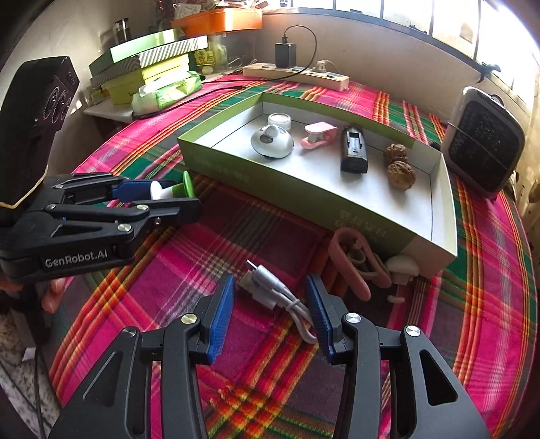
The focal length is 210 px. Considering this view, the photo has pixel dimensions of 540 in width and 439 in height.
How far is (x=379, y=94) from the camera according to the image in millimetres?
369

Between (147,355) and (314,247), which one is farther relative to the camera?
(314,247)

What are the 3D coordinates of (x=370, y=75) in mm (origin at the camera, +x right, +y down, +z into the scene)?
(283, -420, 414)

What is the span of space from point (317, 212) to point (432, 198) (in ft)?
0.460

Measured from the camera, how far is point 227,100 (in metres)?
0.307

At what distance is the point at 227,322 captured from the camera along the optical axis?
0.305 ft

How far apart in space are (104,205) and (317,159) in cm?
23.3

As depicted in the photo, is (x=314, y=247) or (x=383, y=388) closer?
(x=383, y=388)

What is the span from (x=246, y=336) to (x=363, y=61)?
65.3cm

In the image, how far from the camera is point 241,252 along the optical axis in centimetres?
14.1

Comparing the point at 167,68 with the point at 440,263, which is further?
the point at 167,68

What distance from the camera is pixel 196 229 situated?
153 millimetres

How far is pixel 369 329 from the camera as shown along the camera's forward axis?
6.8 cm

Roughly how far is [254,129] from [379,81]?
18.31 inches

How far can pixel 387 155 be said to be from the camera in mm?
179

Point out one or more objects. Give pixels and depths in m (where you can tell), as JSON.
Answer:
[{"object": "green box", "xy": [304, 199], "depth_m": 0.138}, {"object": "white dome", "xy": [272, 142], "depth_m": 0.186}, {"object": "bundled white USB cable", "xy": [277, 290]}, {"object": "pink clip", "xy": [351, 263], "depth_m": 0.116}]

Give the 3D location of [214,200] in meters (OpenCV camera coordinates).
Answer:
(-0.045, -0.022, 0.170)

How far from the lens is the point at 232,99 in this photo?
1.012ft
